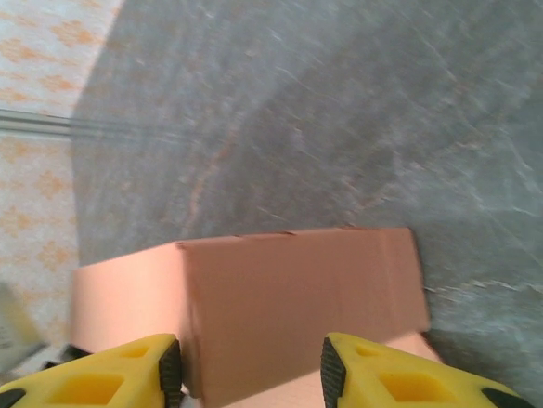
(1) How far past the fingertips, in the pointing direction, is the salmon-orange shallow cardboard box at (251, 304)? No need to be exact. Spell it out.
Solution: seven millimetres
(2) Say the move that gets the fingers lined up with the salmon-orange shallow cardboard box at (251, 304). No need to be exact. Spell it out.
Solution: zero millimetres left, nine millimetres up
